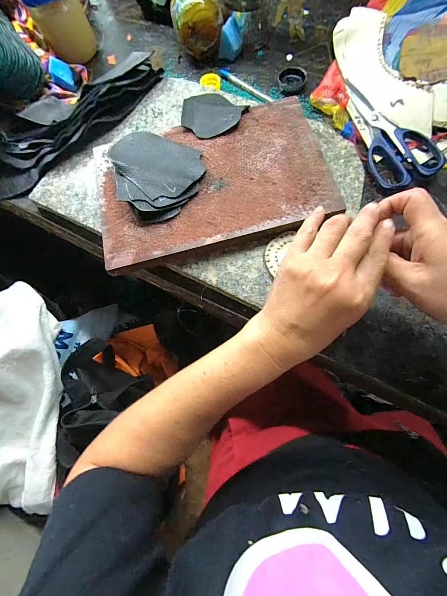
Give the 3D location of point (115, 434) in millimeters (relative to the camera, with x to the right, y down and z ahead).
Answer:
(-105, 132, 270)

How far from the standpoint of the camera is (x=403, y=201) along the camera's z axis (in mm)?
229

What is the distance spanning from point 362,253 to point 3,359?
0.519 metres

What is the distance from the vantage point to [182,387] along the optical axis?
259 millimetres

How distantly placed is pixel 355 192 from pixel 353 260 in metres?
0.180

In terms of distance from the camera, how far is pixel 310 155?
342 millimetres

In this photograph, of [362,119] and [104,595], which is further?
[362,119]

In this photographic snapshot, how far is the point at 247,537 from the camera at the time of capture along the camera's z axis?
8.20 inches

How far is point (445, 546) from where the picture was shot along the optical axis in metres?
0.206

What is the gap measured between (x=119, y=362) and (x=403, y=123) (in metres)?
0.579

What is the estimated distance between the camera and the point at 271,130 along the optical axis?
0.356m

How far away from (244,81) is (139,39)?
0.217 m

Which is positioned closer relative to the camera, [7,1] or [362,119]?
[362,119]

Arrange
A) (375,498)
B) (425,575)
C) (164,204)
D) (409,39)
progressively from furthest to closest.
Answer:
(409,39) > (164,204) > (375,498) > (425,575)

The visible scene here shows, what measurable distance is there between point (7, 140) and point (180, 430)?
0.477 metres

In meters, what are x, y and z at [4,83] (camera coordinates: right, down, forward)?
(-0.314, -0.308, 0.402)

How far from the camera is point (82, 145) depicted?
395 mm

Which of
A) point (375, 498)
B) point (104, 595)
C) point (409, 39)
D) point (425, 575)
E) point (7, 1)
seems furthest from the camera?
point (7, 1)

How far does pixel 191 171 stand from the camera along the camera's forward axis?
33.5 cm

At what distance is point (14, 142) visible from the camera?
16.33 inches

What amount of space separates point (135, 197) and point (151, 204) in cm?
1.9

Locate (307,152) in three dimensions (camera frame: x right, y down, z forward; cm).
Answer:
(10.3, -17.8, 34.3)
